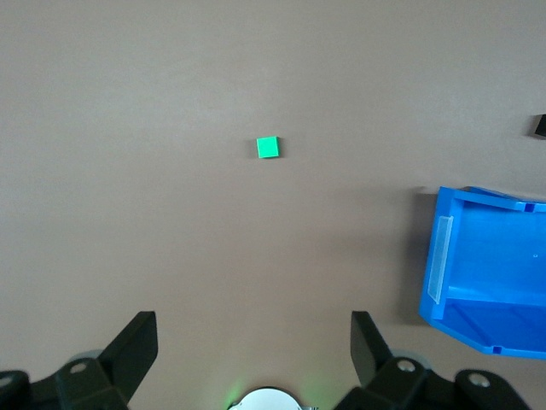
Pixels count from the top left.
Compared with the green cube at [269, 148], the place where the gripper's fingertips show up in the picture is lower.
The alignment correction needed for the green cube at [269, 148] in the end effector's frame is 0.1 inches to the left and 5.2 inches up.
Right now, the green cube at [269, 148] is 17.6 inches from the gripper tips.
